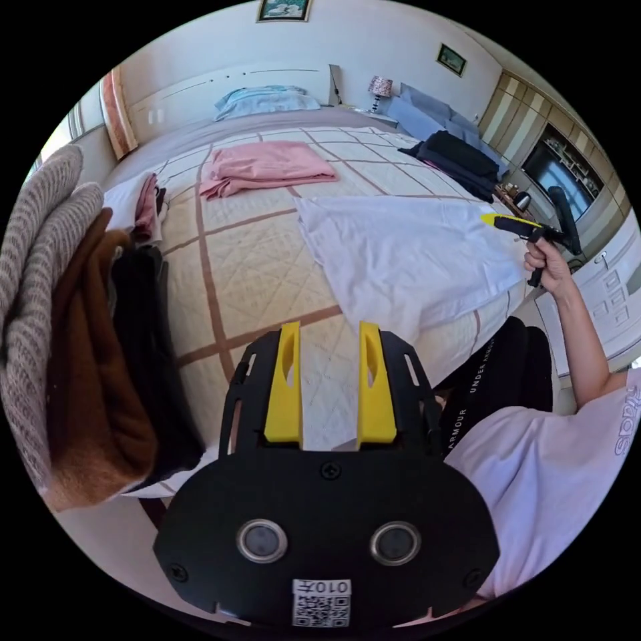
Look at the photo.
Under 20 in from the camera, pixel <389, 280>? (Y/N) Y
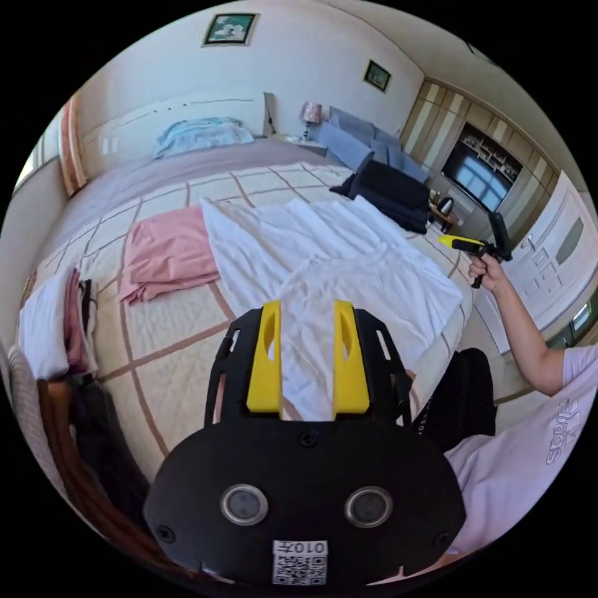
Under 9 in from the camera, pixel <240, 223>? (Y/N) N
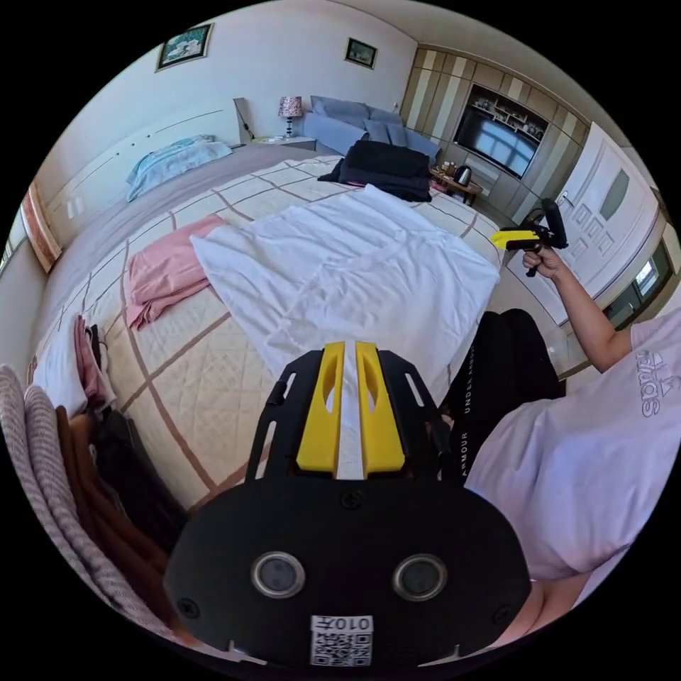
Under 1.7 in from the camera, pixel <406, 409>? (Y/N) N
